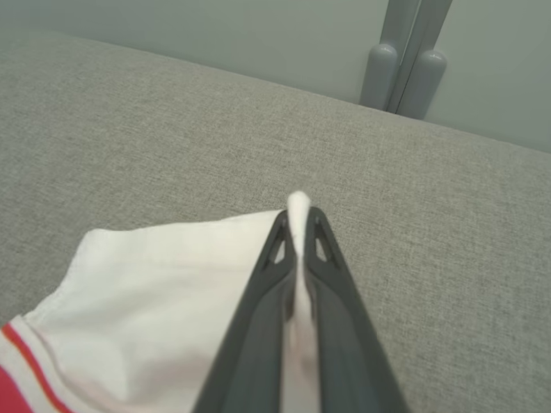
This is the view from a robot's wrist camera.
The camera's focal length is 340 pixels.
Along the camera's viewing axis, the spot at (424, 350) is 14.5 cm out.
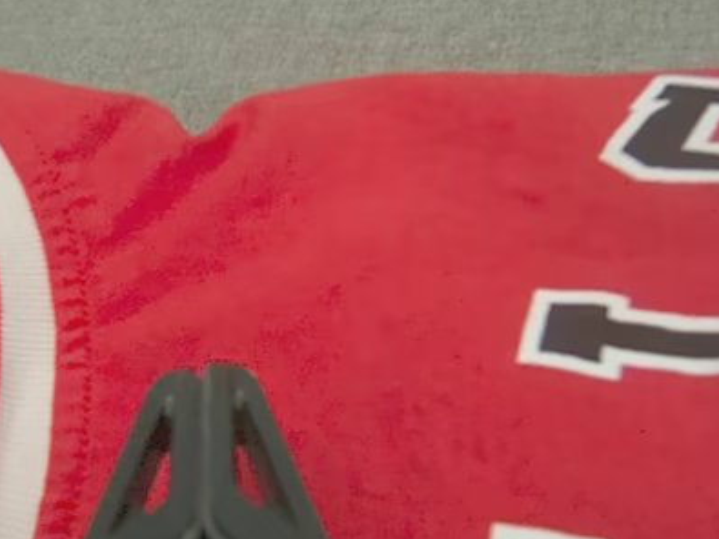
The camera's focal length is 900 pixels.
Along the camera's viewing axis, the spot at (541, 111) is 13.7 cm out.
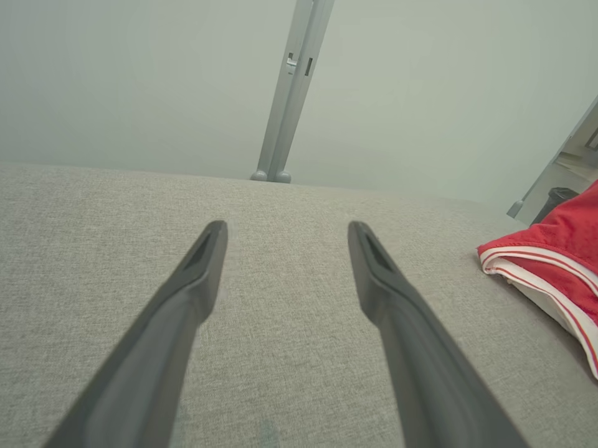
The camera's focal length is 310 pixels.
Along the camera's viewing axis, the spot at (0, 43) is 41.2 cm out.
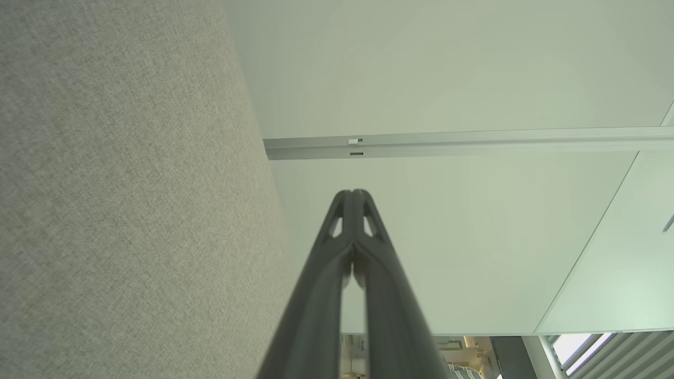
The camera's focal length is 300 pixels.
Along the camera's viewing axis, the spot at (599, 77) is 59.4 cm out.
